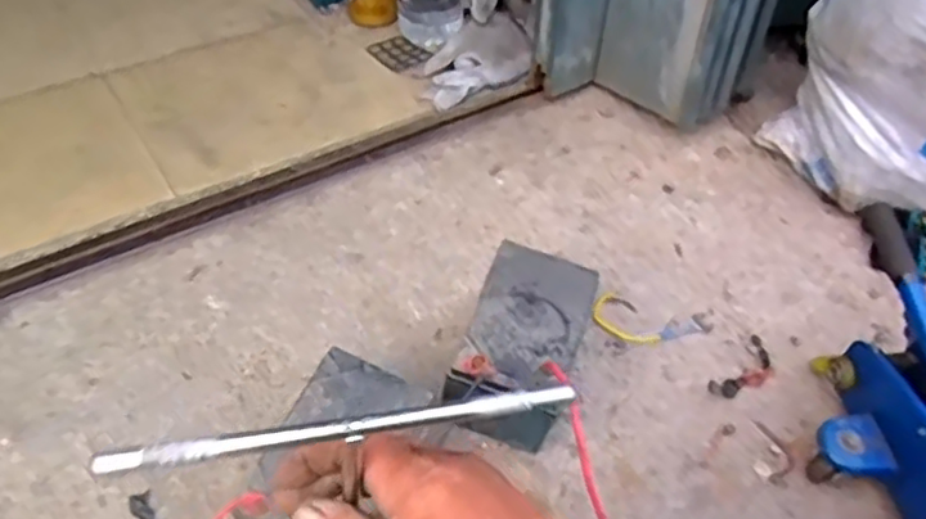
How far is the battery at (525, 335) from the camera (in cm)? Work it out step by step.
Endpoints: (560, 257), (488, 437)
True size: about 17.5 cm
Size in pixels = sqrt((560 - 488)^2 + (437 - 257)^2) = 194 px
Focal length: about 800 px
Distance from the camera = focal length * true size / size in pixels = 800 * 17.5 / 194 = 72.2 cm
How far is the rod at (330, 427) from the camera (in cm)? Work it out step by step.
Endpoints: (89, 464), (575, 394)
True size: about 18.7 cm
Size in pixels = sqrt((575 - 89)^2 + (464 - 394)^2) = 491 px
Distance from the camera = focal length * true size / size in pixels = 800 * 18.7 / 491 = 30.5 cm
